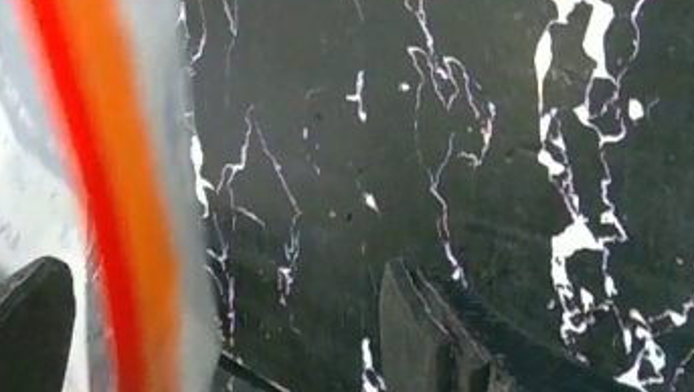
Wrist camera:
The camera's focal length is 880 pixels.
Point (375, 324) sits 30.1 cm from the camera.
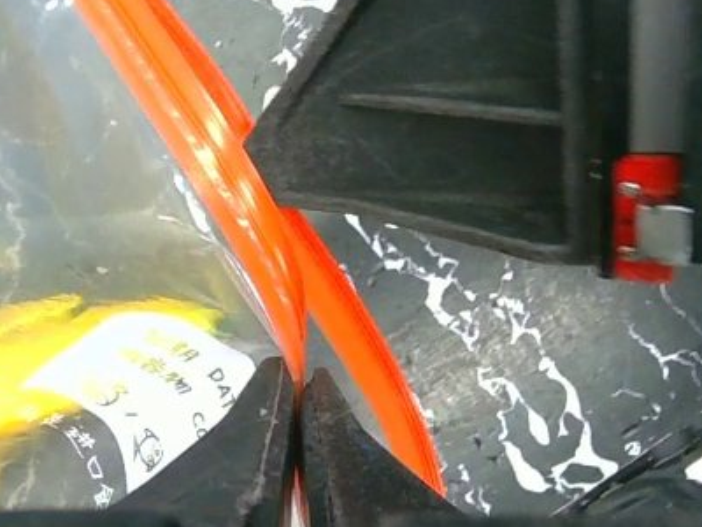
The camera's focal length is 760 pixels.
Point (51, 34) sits 30.5 cm from the camera.
